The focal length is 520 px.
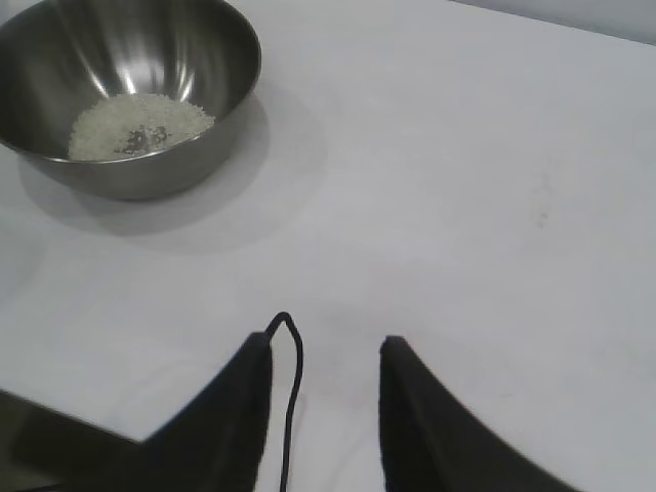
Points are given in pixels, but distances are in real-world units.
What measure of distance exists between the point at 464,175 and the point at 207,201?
0.195 m

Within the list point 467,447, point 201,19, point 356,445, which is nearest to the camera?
point 467,447

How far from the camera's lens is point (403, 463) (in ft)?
0.312

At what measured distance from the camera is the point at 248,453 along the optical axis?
0.090 m

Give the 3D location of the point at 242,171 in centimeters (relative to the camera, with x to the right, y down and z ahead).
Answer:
(-6.7, -4.8, 39.7)

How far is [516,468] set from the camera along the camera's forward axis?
0.073 m

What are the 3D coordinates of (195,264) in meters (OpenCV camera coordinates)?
(-0.091, 0.020, 0.352)

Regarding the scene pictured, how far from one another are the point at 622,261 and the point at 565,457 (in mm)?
148

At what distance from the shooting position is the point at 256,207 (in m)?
0.380

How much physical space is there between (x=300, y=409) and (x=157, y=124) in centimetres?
23.8

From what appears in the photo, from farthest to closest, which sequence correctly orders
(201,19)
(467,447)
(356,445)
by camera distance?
(201,19) > (356,445) > (467,447)

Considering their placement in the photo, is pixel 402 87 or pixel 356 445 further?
pixel 402 87

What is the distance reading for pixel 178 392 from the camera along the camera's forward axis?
30.4 cm

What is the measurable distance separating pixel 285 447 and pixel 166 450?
0.747ft

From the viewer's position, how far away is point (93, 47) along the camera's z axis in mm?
417

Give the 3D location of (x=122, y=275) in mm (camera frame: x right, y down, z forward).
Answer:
(-137, 26, 346)

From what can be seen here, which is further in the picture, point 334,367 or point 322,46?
point 322,46

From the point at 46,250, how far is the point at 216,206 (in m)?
0.114

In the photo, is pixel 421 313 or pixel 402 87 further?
pixel 402 87

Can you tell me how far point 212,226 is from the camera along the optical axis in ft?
1.212

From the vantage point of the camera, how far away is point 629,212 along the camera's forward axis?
39.2 centimetres

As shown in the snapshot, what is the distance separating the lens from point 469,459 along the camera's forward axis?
7.4cm

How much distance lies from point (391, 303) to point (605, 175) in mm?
209
